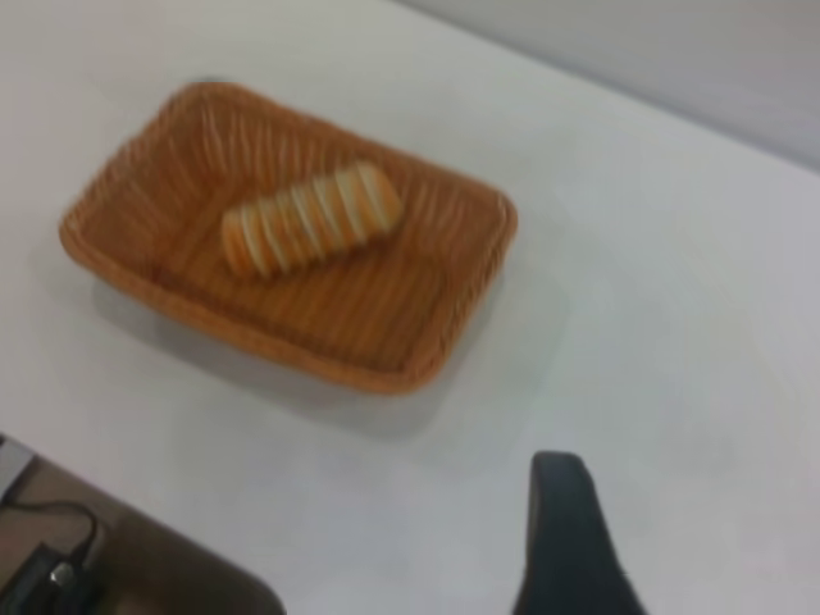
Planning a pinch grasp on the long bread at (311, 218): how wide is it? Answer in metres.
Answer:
0.06 metres
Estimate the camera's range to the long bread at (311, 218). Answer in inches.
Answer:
24 inches
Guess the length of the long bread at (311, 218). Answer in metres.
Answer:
0.14 metres
